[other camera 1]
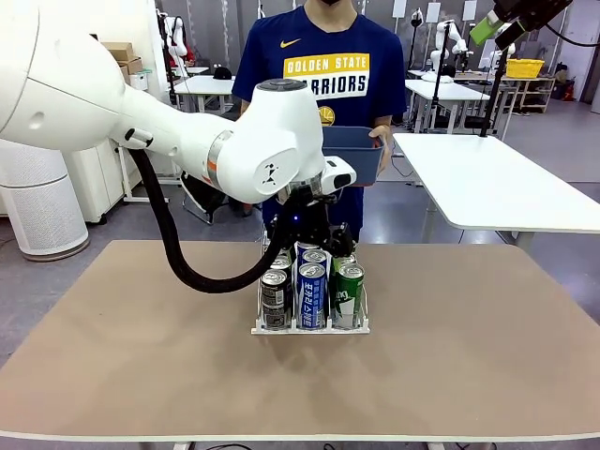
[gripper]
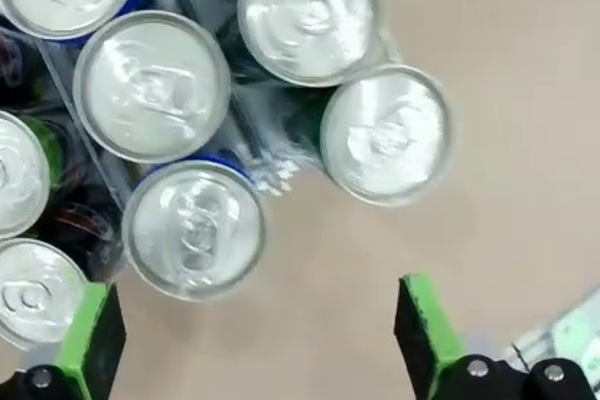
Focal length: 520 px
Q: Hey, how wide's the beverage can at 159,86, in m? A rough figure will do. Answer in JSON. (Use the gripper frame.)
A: {"estimate_m": 0.05}
